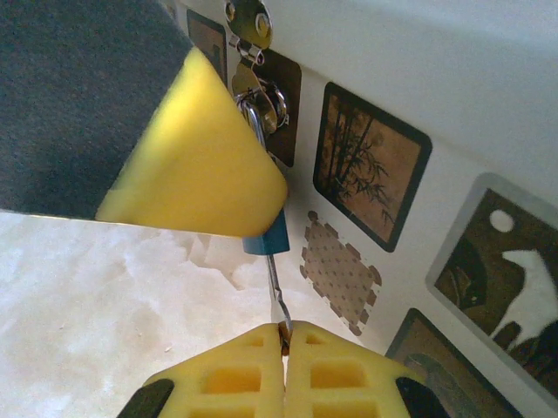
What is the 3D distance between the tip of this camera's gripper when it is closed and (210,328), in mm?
70

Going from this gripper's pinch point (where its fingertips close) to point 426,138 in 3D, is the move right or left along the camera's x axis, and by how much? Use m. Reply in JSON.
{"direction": "right", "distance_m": 0.024}

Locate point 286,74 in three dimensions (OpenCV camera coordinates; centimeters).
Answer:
(0.2, -3.3, 8.2)

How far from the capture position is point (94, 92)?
57 millimetres

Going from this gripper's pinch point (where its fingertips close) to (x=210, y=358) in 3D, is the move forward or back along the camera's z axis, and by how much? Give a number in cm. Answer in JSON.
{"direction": "back", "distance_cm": 2.1}

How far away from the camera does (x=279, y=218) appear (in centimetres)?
8.9

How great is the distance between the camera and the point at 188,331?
154 millimetres

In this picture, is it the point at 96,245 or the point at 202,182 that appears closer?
the point at 202,182

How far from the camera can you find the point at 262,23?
0.081 m

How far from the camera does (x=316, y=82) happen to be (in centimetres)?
7.4

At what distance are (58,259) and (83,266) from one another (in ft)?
0.059

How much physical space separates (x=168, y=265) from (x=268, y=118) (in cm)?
11.5

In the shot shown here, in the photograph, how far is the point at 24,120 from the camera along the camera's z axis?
0.054 metres

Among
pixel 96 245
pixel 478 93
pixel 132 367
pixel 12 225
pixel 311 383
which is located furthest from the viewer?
pixel 12 225

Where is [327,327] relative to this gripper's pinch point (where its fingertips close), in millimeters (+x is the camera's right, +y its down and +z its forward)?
(20, 14, 52)

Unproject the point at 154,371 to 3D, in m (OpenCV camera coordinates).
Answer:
(-0.053, 0.067, 0.144)

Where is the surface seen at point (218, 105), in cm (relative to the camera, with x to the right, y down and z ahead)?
(-1.1, -2.0, 6.5)

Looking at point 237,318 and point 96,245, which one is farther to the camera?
point 96,245

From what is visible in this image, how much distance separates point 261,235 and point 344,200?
0.075ft

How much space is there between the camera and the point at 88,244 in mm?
196

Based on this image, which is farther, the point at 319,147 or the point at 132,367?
the point at 132,367

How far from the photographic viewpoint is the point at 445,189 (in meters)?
0.058

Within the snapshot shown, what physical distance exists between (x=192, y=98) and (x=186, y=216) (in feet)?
0.072

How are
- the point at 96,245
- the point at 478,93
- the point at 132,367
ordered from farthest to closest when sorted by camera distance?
the point at 96,245, the point at 132,367, the point at 478,93

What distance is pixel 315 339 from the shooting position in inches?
3.20

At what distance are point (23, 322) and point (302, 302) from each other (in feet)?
0.455

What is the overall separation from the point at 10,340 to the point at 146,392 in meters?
0.151
